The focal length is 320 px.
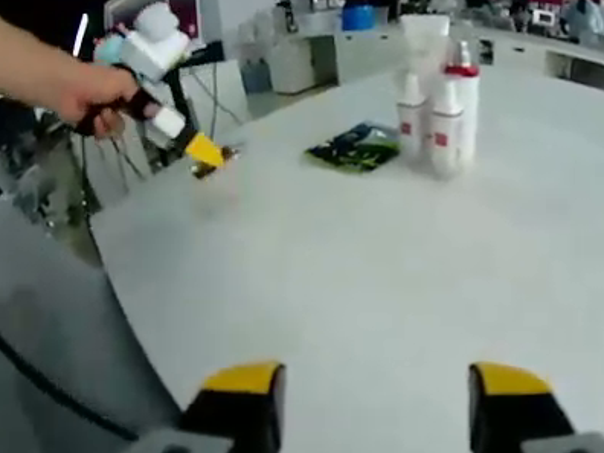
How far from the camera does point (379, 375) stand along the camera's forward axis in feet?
0.600

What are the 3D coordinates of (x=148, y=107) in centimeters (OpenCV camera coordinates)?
(-16.5, -11.9, 28.8)

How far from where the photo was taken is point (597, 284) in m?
0.175

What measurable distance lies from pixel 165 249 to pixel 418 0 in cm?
605.3

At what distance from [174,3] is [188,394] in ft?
2.437

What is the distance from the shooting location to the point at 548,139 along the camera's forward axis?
377 mm

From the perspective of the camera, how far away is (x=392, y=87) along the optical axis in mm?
692

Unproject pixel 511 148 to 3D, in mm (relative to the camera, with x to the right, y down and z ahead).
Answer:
(290, -113, 370)

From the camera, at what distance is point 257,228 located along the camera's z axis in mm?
339

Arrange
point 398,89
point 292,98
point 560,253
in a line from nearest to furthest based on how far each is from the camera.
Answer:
1. point 560,253
2. point 398,89
3. point 292,98

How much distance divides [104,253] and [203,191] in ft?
0.553

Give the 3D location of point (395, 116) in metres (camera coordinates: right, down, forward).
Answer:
(0.161, -0.197, 0.526)

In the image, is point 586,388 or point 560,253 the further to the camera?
point 560,253

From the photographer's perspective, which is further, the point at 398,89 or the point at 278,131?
the point at 278,131

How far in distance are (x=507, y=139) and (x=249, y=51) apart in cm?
445.1

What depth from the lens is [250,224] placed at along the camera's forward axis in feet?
1.132

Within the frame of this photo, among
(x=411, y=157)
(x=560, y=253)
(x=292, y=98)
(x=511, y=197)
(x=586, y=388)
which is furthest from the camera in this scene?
(x=292, y=98)

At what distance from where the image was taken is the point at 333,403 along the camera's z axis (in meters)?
0.175

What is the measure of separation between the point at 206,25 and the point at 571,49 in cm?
458.5

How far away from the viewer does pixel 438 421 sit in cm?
14.8

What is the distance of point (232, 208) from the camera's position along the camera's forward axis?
1.252 ft

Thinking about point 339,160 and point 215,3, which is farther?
point 215,3

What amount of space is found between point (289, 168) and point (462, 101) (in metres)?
0.241
